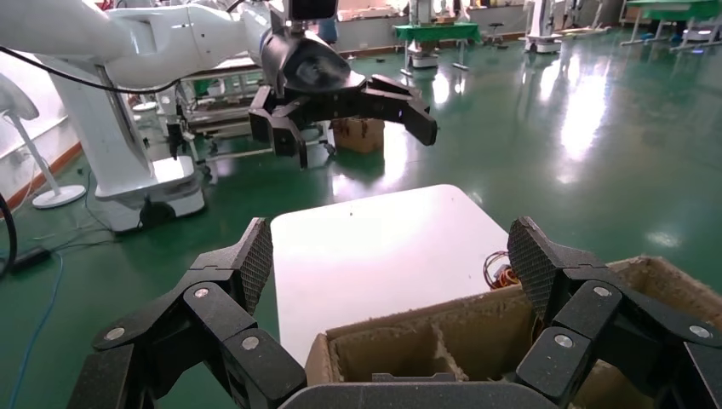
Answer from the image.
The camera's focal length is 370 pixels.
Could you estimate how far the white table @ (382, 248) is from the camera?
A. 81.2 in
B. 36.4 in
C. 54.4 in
B

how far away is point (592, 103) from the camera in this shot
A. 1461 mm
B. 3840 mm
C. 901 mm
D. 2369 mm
B

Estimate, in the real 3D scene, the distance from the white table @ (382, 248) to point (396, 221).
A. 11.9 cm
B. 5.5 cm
A

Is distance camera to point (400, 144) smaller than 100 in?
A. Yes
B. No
B

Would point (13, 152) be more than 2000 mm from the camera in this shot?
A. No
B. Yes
B

